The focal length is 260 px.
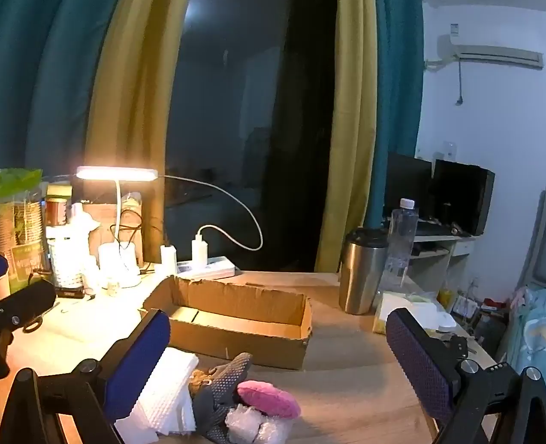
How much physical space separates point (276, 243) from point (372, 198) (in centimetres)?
47.4

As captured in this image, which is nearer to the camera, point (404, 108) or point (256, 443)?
point (256, 443)

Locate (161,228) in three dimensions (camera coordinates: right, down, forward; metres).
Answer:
(-0.318, 0.017, 0.705)

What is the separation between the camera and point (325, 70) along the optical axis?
3.685 ft

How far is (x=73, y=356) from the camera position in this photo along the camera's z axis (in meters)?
0.28

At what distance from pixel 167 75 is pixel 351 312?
2.409ft

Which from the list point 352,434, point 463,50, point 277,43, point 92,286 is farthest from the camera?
point 463,50

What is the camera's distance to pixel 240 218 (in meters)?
1.07

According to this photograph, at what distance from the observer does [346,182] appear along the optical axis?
1.03m

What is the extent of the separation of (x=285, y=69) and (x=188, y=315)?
3.500 ft

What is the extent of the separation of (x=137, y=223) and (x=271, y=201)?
25.82 inches

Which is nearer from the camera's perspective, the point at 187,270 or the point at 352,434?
the point at 352,434

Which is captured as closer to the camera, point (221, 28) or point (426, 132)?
point (221, 28)

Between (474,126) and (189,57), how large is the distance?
6.424 ft

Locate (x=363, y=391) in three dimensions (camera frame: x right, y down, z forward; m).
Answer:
(0.128, 0.237, 0.300)

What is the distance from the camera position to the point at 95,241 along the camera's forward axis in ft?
1.77

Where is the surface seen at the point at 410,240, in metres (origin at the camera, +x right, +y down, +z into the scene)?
(0.302, 0.039, 0.524)

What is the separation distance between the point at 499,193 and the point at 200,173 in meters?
1.95

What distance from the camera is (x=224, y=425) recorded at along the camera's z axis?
22.9 centimetres

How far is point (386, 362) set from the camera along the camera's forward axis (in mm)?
357

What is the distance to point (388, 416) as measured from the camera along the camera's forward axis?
0.825 feet

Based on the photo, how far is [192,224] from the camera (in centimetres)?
95.5

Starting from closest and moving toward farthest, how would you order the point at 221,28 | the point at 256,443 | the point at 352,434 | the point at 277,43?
the point at 256,443
the point at 352,434
the point at 221,28
the point at 277,43
